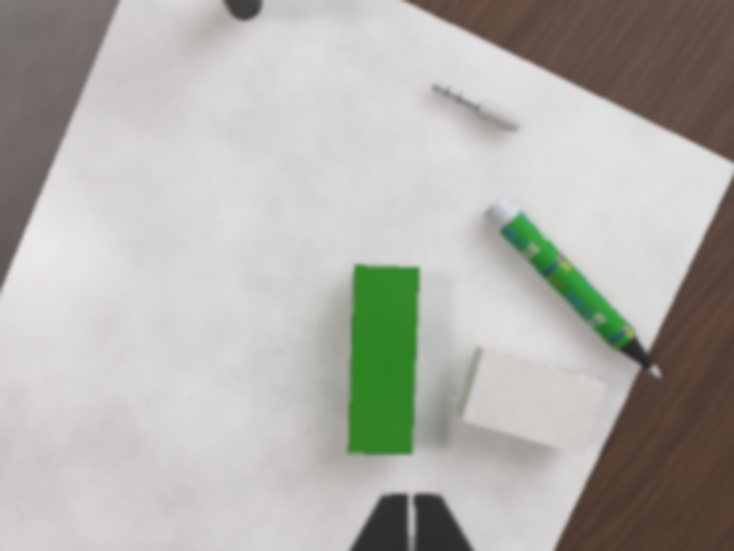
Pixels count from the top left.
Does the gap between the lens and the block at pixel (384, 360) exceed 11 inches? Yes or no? yes
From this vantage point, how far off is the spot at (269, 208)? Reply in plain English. 15.1 inches.
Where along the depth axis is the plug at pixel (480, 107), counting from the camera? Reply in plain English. Roughly 14.7 inches.
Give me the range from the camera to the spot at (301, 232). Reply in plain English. I'd say 15.1 inches.
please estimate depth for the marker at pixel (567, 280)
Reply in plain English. Estimated at 14.2 inches.
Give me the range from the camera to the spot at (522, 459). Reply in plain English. Close to 14.8 inches.
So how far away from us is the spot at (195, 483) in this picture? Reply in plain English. The camera is 15.0 inches from the spot at (195, 483).
